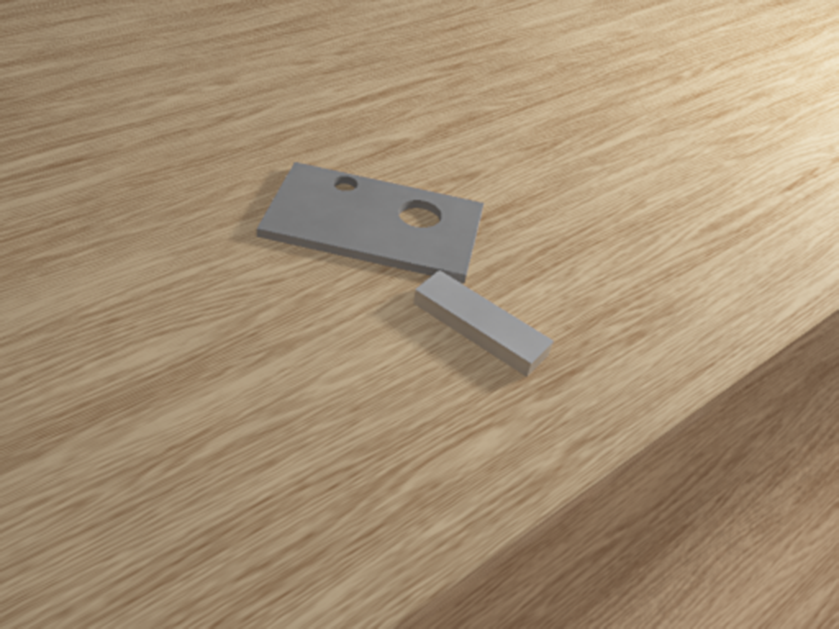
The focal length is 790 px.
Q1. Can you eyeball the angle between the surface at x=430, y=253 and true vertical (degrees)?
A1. 90°

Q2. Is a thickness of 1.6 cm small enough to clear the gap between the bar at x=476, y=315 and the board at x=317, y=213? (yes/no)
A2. No

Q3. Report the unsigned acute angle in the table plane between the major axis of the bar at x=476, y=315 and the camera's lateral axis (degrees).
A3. 39°

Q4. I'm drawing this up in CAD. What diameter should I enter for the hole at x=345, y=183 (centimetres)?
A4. 2.4 cm

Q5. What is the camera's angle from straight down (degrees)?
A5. 45°

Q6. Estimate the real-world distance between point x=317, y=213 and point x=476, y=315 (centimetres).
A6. 18.0 cm

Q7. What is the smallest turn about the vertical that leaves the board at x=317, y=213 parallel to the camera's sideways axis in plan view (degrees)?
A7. 12°

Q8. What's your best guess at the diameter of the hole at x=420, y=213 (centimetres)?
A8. 4.0 cm

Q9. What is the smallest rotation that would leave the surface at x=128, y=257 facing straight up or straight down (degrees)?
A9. 0°

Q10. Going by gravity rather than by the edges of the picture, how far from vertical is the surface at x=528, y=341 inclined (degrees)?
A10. 90°

